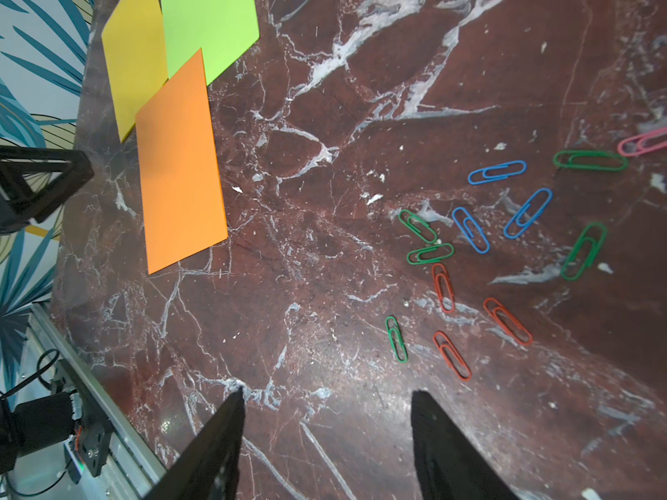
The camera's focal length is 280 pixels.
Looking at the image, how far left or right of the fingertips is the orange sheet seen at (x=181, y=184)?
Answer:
Left 17.0 cm
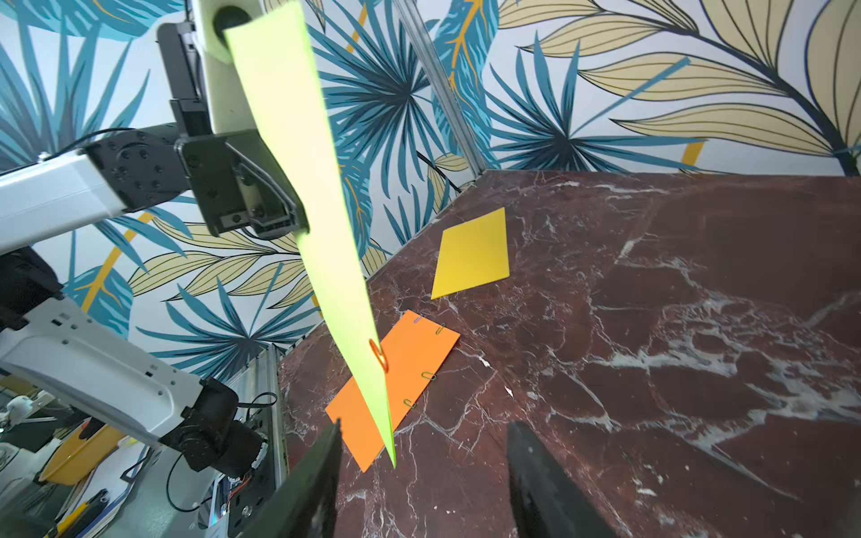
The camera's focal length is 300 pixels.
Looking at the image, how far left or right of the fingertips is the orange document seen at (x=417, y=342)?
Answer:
Left 1.3 cm
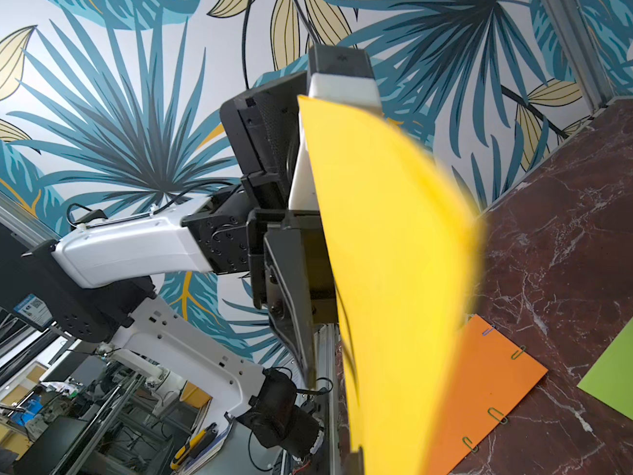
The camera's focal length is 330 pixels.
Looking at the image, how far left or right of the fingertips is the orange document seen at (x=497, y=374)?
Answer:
Right 16.6 cm
